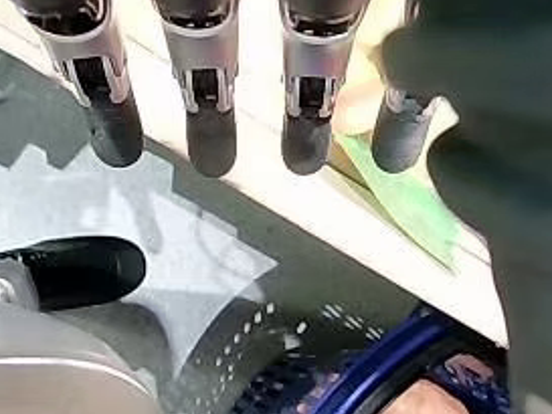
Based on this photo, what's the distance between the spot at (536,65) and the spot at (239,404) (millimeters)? 501 millimetres
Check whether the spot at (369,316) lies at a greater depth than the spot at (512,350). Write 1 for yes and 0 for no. 1
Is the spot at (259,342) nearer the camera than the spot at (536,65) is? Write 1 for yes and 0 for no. 0
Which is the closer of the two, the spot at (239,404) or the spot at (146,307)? The spot at (239,404)
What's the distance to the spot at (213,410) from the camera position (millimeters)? 651 millimetres
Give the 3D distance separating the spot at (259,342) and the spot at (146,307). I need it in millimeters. 127 millimetres
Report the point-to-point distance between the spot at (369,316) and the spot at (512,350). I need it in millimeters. 663 millimetres
